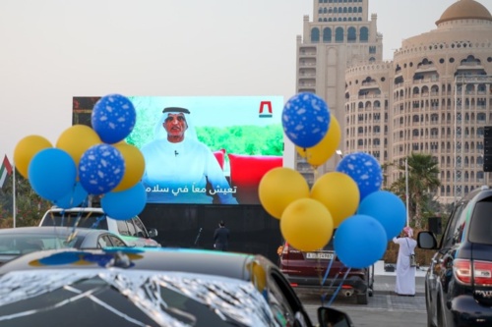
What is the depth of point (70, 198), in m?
8.695
